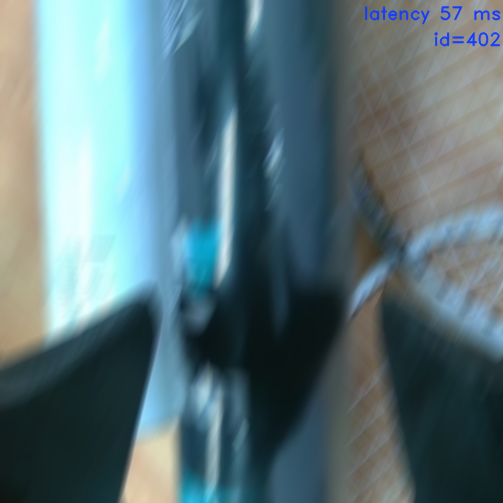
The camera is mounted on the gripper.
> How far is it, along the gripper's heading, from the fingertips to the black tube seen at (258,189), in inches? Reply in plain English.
Close to 0.5 inches.
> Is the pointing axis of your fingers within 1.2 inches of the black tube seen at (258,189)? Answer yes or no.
no
